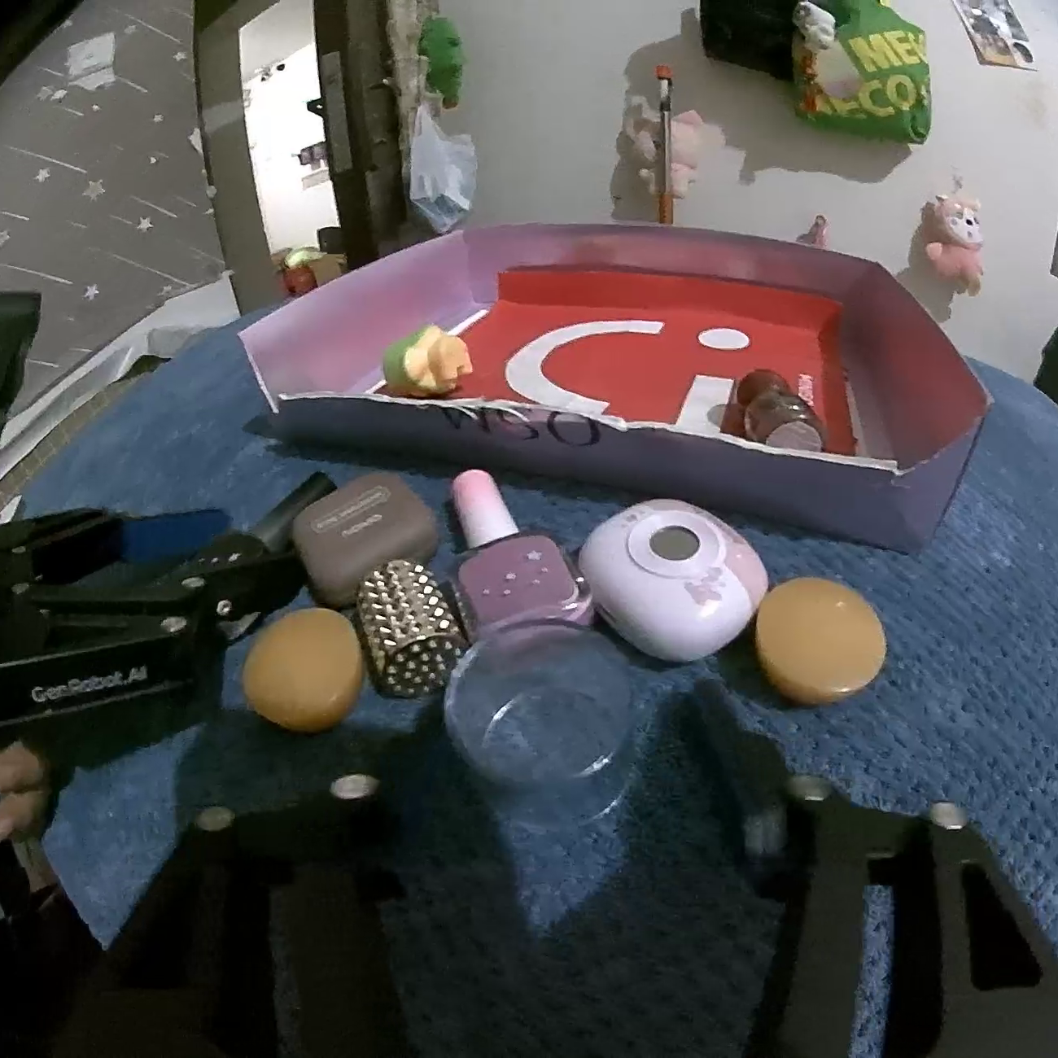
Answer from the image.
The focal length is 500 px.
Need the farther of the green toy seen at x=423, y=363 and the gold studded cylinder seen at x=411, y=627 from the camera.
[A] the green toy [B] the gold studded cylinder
A

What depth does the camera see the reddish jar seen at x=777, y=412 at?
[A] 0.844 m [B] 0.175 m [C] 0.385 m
B

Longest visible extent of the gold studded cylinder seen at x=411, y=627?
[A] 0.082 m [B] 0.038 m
B

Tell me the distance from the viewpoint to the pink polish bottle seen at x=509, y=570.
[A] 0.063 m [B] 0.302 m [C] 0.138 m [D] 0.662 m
C

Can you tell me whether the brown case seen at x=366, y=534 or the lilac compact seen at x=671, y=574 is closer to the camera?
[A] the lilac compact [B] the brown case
A

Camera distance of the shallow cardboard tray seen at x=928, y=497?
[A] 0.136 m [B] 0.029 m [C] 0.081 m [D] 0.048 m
A

